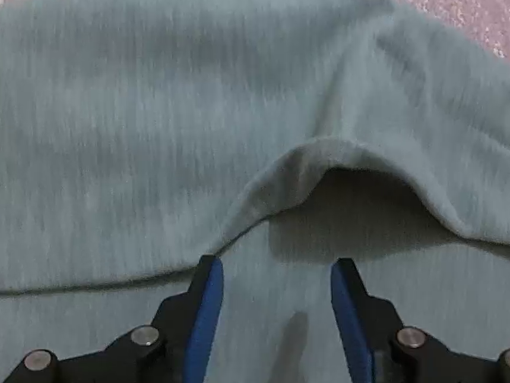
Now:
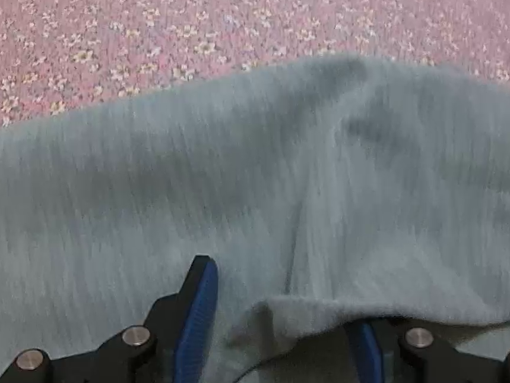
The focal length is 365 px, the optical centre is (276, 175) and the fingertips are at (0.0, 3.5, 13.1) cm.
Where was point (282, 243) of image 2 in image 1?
[307, 119]
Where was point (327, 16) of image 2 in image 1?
out of view
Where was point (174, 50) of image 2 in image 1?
out of view
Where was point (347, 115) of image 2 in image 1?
[377, 31]
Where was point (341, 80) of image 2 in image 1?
[373, 8]
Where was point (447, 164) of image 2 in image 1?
[443, 95]
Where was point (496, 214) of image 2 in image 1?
[474, 148]
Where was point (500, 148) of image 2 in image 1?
[486, 98]
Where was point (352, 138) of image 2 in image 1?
[378, 48]
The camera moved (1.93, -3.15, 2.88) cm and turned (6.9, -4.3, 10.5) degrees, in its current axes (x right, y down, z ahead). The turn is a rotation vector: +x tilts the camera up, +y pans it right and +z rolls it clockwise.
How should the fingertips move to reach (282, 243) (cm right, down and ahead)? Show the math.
Match in image 1: (307, 119)
Lens distortion: small
Without the rotation = (307, 119) rotated by (-6.9, 4.3, -10.5) degrees = (327, 156)
Shift in y = 156 - 243 = -87 px
Pixels from centre = 156 - 175 = -19 px
Depth = (focal length * move down - pixels from centre * move ahead) / shift = (365 * (-3.15) - (-19) * 2.88) / (-87) = (-1149.75 - (-54.72)) / (-87) = -1095.03 / (-87) = 12.6 cm
Right of the camera = (x - centre x) * depth / focal length = (282 - 276) * 12.6 / 365 = 0.2 cm
Down from the camera = (y - centre y) * depth / focal length = (243 - 175) * 12.6 / 365 = 2.3 cm
Offset = (right, down, depth) - fingertips = (0.2, 2.3, 12.6) - (0.0, 3.5, 13.1) = (0.2, -1.2, -0.5) cm
Would closing now pinch that exact spot? maybe
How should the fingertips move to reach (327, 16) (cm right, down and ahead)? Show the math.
Match in image 1: out of view, so can't triangulate
Depth ≈ 20.0 cm
Right of the camera ≈ 3.0 cm
Down from the camera ≈ -9.4 cm
Offset = (right, down, depth) - fingertips = (3.0, -9.4, 20.0) - (0.0, 3.5, 13.1) = (3.0, -12.9, 6.9) cm
Would closing now pinch that exact spot? no
